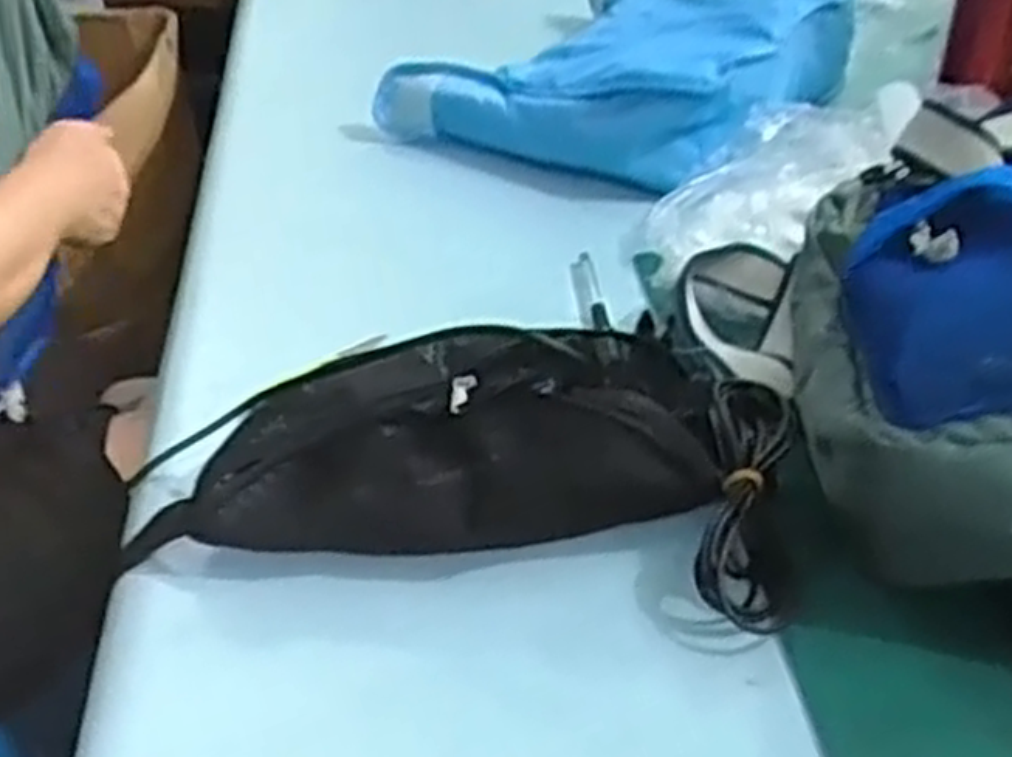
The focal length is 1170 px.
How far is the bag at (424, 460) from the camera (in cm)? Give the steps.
Opposite edges: (128, 542), (720, 494)
True span ≈ 32.1 cm
Span in pixels = √((720 − 128)² + (542 − 494)²) = 594 px
Distance = focal length × true span ÷ span in pixels = 1170 × 32.1 ÷ 594 = 63.2 cm
